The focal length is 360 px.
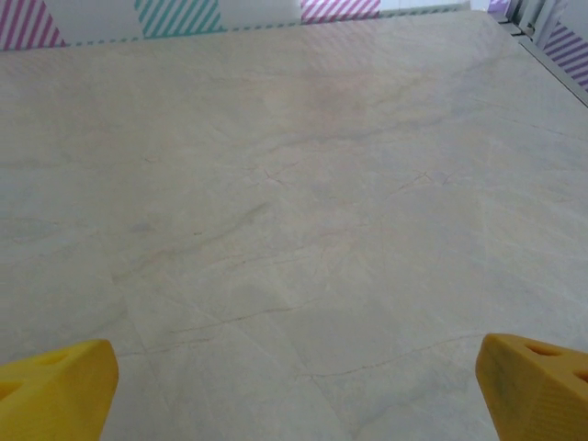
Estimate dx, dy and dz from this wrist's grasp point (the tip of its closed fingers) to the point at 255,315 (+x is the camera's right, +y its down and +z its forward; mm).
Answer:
(-18, 10, 81)

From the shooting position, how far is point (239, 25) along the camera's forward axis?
398 mm

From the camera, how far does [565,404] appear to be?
0.214 ft

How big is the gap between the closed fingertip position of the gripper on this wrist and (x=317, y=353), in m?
0.07

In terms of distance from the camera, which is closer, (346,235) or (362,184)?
(346,235)

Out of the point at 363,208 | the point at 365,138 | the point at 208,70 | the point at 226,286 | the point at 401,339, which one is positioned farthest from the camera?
the point at 208,70

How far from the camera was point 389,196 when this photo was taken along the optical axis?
0.716 ft

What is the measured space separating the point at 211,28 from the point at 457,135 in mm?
294

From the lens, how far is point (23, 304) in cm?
18.4

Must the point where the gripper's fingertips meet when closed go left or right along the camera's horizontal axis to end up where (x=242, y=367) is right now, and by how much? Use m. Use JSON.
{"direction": "left", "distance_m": 0.023}

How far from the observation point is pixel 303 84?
30.2cm

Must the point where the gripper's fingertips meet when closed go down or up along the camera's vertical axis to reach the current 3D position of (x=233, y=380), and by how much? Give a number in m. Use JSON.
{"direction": "down", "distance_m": 0.034}

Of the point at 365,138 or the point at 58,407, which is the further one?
the point at 365,138

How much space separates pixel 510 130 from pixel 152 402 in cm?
27.6

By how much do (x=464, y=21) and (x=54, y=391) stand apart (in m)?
0.44

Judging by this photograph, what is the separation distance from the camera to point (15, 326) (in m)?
0.18

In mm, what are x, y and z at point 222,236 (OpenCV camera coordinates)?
(-38, 8, 205)

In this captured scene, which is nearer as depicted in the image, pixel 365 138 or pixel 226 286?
pixel 226 286

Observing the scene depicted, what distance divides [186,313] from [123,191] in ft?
0.34

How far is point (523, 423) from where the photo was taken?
0.08 meters

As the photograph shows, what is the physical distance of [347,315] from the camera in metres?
0.17

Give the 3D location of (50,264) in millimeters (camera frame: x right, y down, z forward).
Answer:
(-133, 24, 199)

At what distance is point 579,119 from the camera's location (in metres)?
0.26

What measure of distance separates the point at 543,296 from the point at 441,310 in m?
0.05

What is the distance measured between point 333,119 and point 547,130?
149mm

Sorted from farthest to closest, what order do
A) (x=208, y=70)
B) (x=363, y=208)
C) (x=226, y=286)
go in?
(x=208, y=70) → (x=363, y=208) → (x=226, y=286)

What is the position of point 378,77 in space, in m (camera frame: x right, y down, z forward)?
(0.075, -0.122, 0.304)
